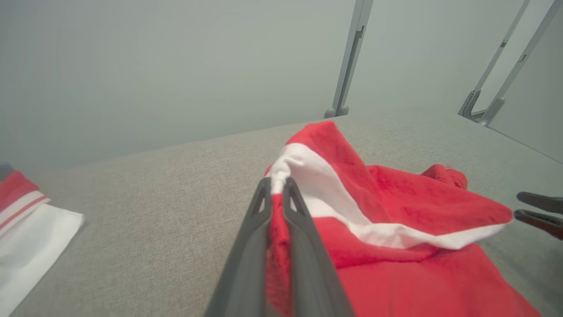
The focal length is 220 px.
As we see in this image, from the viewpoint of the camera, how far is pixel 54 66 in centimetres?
41.1

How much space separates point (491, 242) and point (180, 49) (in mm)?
640

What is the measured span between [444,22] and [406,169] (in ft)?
2.779

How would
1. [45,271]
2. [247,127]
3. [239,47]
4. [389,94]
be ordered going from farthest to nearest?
[389,94] > [247,127] > [239,47] > [45,271]

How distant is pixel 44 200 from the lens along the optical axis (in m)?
0.205

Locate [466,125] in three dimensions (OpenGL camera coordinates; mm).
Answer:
(405, 94, -461)

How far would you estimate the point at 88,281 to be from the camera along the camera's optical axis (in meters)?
0.162

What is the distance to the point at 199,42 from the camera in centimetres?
50.1

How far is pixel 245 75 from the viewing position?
0.595 m

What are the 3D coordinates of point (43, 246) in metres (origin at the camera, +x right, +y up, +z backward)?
(-0.204, -0.067, -0.173)

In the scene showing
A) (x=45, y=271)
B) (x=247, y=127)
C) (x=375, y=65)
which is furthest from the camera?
(x=375, y=65)

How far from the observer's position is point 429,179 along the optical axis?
207 mm

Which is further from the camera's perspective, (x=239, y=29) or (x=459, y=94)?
(x=459, y=94)

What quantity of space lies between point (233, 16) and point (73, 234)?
0.526 metres

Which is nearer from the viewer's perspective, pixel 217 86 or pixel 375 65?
pixel 217 86

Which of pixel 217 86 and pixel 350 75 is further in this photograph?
pixel 350 75

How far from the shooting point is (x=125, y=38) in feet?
1.433

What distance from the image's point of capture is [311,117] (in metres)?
0.782

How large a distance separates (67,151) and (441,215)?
75.0cm

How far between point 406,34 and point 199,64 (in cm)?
70.7

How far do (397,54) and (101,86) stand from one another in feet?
3.004

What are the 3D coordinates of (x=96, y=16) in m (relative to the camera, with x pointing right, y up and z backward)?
(-0.359, 0.297, -0.396)

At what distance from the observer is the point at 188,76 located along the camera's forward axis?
1.754 ft
